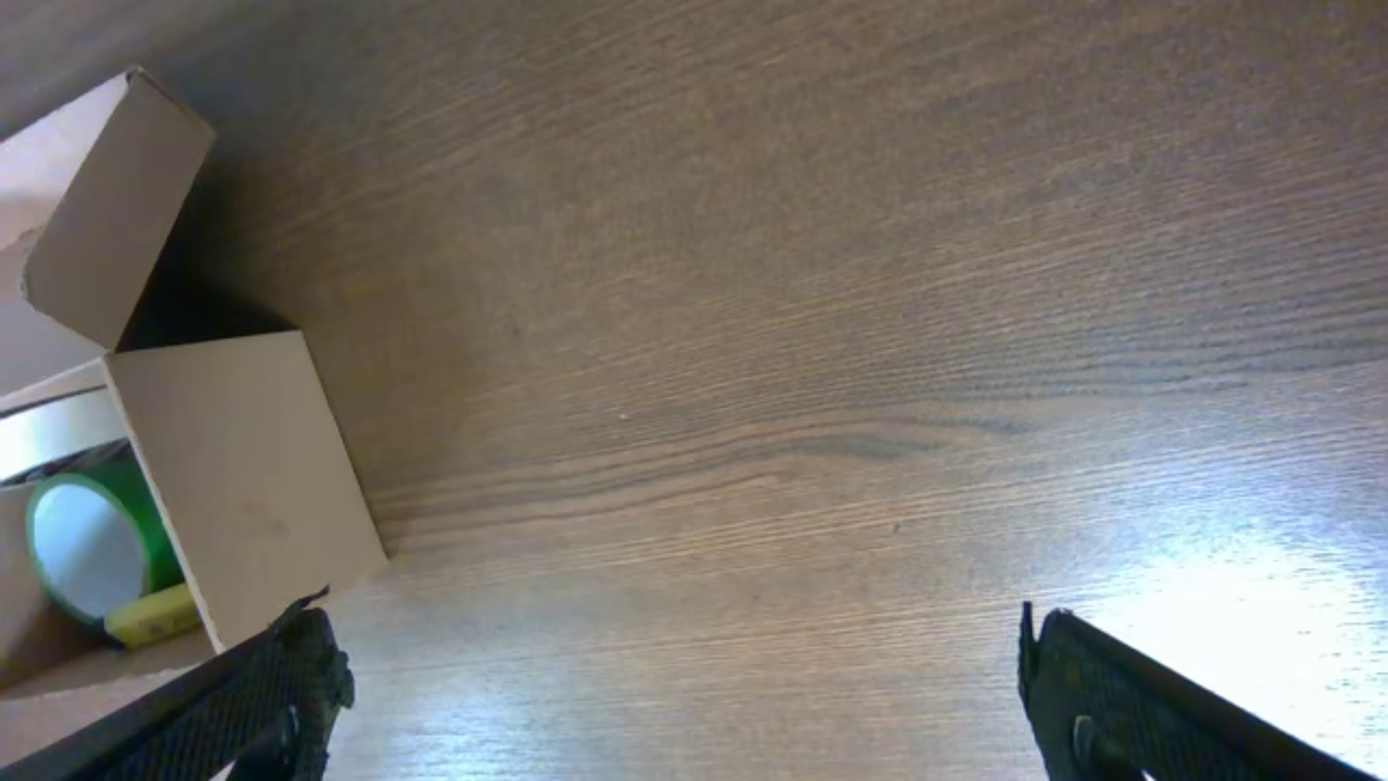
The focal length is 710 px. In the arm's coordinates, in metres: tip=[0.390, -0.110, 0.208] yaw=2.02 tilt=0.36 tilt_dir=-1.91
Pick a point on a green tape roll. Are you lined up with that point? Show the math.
Green tape roll: at (98, 541)
Where the gripper would land: (820, 383)
Gap right in the picture ≈ -0.369 m
Gap up in the picture ≈ -0.094 m
Picture right, in the arm's axes = (cos(yaw), sin(yaw)) = (cos(2.02), sin(2.02)) = (-0.434, 0.901)
Picture up, in the arm's axes = (-sin(yaw), cos(yaw)) = (-0.901, -0.434)
Move = gap right × picture right + gap up × picture up = -0.369 × (-0.434, 0.901) + (-0.094) × (-0.901, -0.434) = (0.245, -0.292) m
Target = tip + move = (0.390, -0.110) + (0.245, -0.292) = (0.635, -0.402) m
Distance to move = √(0.245² + (-0.292)²) = 0.381 m
Lined up (within 0.02 m)? 0.381 ≥ 0.02, so no
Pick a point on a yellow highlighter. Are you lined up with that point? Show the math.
Yellow highlighter: at (157, 617)
Where the gripper would land: (820, 383)
Gap right in the picture ≈ -0.324 m
Gap up in the picture ≈ -0.127 m
Picture right, in the arm's axes = (cos(yaw), sin(yaw)) = (cos(2.02), sin(2.02)) = (-0.434, 0.901)
Picture up, in the arm's axes = (-sin(yaw), cos(yaw)) = (-0.901, -0.434)
Move = gap right × picture right + gap up × picture up = -0.324 × (-0.434, 0.901) + (-0.127) × (-0.901, -0.434) = (0.255, -0.237) m
Target = tip + move = (0.390, -0.110) + (0.255, -0.237) = (0.645, -0.347) m
Distance to move = √(0.255² + (-0.237)²) = 0.348 m
Lined up (within 0.02 m)? 0.348 ≥ 0.02, so no
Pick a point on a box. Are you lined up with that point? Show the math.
Box: at (213, 404)
Where the gripper would land: (820, 383)
Gap right in the picture ≈ -0.261 m
Gap up in the picture ≈ -0.011 m
Picture right, in the arm's axes = (cos(yaw), sin(yaw)) = (cos(2.02), sin(2.02)) = (-0.434, 0.901)
Picture up, in the arm's axes = (-sin(yaw), cos(yaw)) = (-0.901, -0.434)
Move = gap right × picture right + gap up × picture up = -0.261 × (-0.434, 0.901) + (-0.011) × (-0.901, -0.434) = (0.123, -0.230) m
Target = tip + move = (0.390, -0.110) + (0.123, -0.230) = (0.513, -0.340) m
Distance to move = √(0.123² + (-0.230)²) = 0.261 m
Lined up (within 0.02 m)? 0.261 ≥ 0.02, so no
